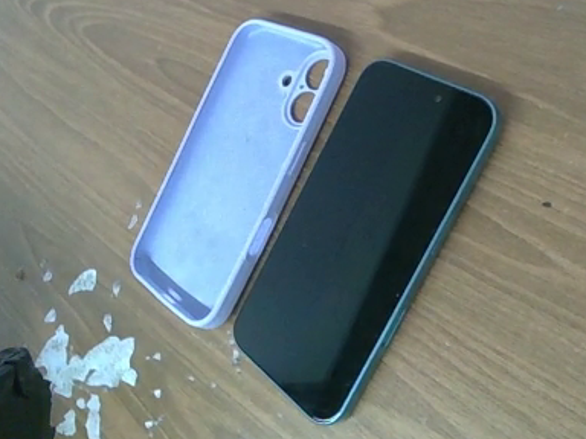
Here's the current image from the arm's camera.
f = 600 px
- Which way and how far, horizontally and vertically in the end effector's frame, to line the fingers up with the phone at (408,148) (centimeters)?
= right 3.2, down 2.7
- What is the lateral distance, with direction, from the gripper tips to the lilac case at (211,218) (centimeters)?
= left 6.0
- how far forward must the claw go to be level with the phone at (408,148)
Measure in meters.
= 0.153
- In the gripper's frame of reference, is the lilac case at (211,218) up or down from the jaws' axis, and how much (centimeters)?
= down 8.3
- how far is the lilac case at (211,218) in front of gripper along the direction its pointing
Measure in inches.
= 7.6
